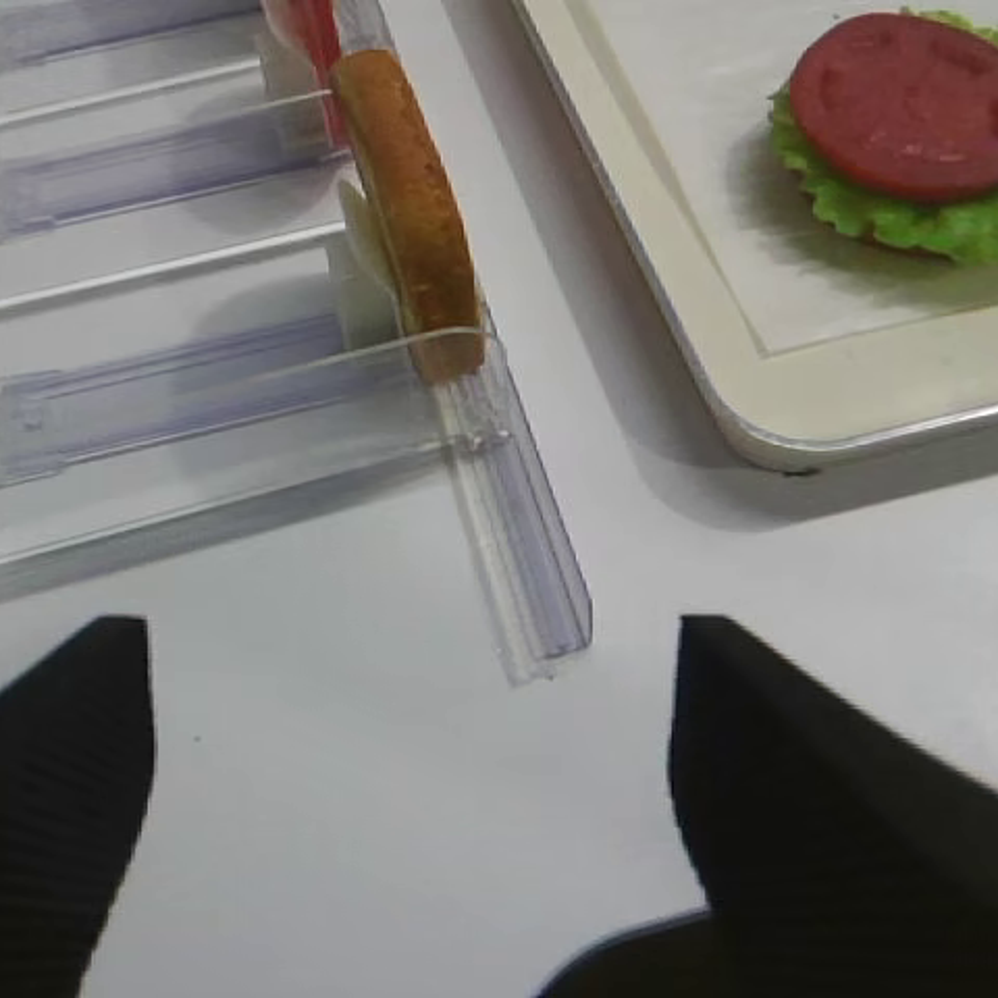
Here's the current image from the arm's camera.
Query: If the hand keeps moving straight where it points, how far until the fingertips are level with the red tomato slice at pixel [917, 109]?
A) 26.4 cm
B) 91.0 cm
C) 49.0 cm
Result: A
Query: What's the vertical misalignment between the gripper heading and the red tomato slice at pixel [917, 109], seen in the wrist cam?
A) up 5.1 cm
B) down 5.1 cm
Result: A
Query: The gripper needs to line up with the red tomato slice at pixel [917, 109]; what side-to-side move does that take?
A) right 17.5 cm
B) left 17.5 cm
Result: A
